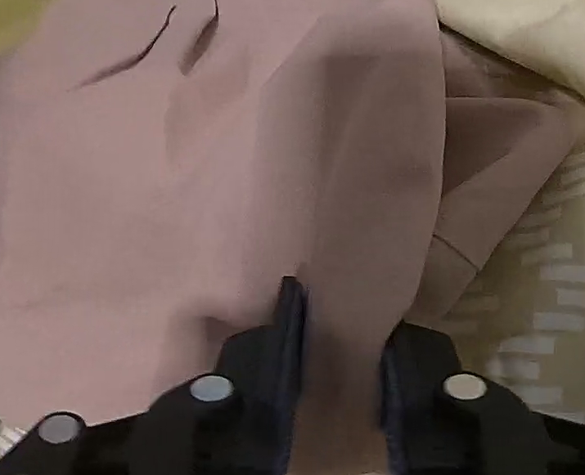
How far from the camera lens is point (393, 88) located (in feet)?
0.43

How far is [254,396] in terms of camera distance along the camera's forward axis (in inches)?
3.29

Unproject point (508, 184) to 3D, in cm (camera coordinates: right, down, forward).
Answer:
(6.4, -1.5, 14.1)

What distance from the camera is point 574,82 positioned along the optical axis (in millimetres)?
146

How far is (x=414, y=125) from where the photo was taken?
5.00 inches

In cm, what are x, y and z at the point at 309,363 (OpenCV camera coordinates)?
(0.4, 2.8, 11.0)

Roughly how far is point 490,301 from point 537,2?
0.10 meters

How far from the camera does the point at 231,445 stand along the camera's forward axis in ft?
0.25

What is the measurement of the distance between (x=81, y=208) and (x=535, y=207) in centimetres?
17.5

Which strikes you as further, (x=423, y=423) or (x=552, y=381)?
(x=552, y=381)

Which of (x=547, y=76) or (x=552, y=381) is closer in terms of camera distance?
(x=552, y=381)

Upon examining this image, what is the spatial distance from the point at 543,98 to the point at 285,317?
122 mm

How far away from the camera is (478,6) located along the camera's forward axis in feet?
0.53

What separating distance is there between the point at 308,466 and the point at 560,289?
0.09 meters

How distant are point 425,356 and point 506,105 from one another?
0.09 meters

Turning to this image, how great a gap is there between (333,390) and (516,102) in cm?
10.3

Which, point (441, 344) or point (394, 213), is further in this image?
point (394, 213)

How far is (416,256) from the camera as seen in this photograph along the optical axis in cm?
11.7

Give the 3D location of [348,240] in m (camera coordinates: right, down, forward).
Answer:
(0.013, 0.001, 0.118)

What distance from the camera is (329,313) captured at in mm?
112

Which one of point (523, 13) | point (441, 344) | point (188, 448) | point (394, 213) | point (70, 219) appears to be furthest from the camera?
point (70, 219)

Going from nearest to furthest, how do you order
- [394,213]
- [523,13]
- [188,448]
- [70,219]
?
[188,448] → [394,213] → [523,13] → [70,219]

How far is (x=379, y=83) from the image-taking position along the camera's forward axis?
0.13 m
